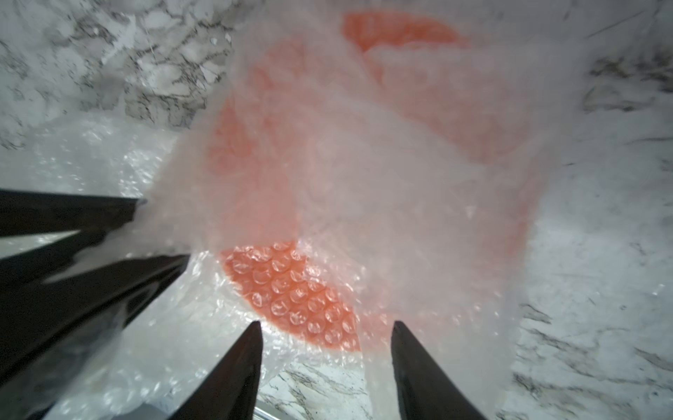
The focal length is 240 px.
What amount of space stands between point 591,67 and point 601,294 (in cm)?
10.6

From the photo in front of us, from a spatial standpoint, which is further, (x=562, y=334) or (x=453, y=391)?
(x=562, y=334)

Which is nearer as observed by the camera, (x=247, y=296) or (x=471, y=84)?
(x=471, y=84)

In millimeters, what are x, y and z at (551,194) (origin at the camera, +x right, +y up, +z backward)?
(112, 4, -117)

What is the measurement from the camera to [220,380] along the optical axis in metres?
0.065

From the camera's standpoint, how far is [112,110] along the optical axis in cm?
18.8

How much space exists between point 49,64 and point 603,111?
366mm

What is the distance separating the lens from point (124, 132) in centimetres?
19.1

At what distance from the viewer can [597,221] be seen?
0.377ft

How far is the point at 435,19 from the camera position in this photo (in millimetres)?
110

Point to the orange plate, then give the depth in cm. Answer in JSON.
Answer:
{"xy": [291, 295], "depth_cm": 15.9}

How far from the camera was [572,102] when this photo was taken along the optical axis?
104 mm

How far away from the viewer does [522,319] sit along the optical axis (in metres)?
0.141

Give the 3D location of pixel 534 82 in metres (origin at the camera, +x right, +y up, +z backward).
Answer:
(0.094, 0.051, -0.106)

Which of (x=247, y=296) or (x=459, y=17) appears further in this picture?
(x=247, y=296)

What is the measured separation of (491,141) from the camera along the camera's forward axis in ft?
0.389

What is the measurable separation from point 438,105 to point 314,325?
14.5 cm

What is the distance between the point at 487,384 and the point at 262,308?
162mm
